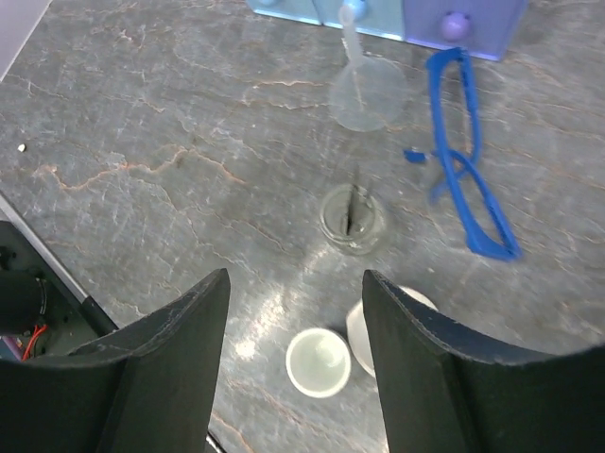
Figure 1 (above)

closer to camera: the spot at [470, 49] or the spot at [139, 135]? spot at [470, 49]
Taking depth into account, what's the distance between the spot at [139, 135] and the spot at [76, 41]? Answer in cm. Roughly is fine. 16
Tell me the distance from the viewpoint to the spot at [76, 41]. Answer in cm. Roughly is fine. 41
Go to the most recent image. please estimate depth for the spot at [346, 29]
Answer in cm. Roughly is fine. 22
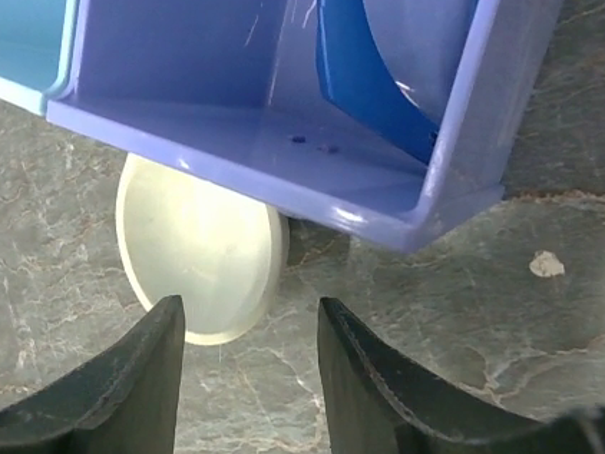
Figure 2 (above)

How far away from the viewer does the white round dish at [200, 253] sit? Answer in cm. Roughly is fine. 17
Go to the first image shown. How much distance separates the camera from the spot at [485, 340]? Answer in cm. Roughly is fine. 8
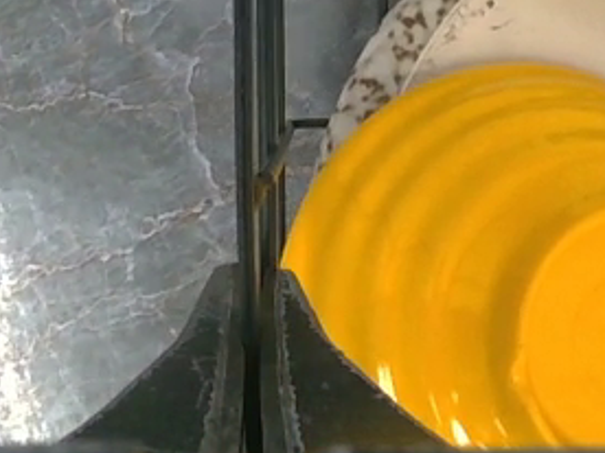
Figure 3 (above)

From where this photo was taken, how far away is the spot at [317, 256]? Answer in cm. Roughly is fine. 19
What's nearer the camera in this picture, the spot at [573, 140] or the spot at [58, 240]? spot at [573, 140]
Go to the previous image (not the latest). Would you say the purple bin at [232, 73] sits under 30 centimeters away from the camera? Yes
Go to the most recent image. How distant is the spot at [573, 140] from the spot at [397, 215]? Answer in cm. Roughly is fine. 4
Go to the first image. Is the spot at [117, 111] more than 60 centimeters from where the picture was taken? No
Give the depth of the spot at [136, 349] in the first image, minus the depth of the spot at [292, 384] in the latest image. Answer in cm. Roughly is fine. -2
